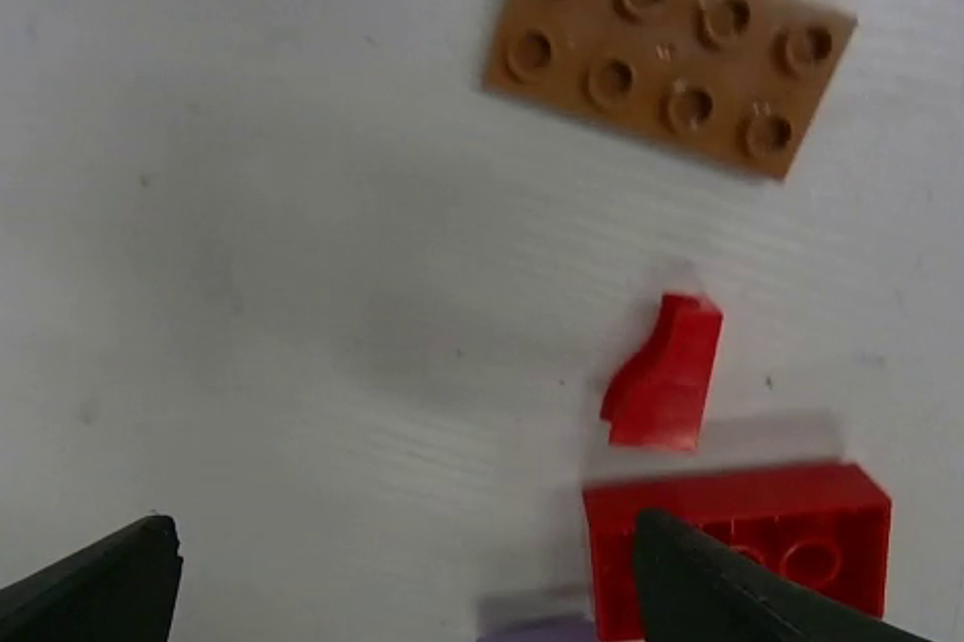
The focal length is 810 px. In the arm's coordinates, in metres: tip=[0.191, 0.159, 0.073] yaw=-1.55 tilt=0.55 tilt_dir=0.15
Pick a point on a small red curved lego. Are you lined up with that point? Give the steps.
Small red curved lego: pixel (653, 406)
Spot straight below the gripper: (426, 437)
Offset right in the image ~ 0.050 m
Offset up in the image ~ 0.014 m
Image right, in the arm's axes = (cos(yaw), sin(yaw)) = (cos(-1.55), sin(-1.55)) = (0.021, -1.000)
Image up, in the arm's axes = (-sin(yaw), cos(yaw)) = (1.000, 0.021)
Move = offset right * image right + offset up * image up = 0.050 * (0.021, -1.000) + 0.014 * (1.000, 0.021) = (0.015, -0.050) m
Goal = tip + move = (0.191, 0.159) + (0.015, -0.050) = (0.206, 0.109) m
Length of the move = sqrt(0.015**2 + (-0.050)**2) = 0.052 m
Lined up (within 0.02 m)? 0.052 >= 0.02, so no
